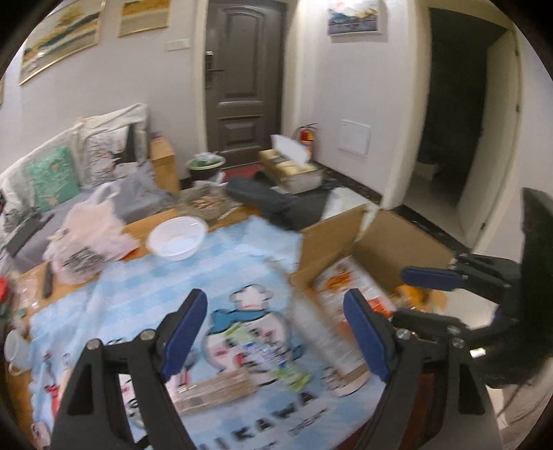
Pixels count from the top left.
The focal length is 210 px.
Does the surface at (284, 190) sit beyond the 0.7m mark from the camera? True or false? False
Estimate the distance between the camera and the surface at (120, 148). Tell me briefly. Depth: 1.037m.
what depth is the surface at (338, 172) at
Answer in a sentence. It's 1.925m away.
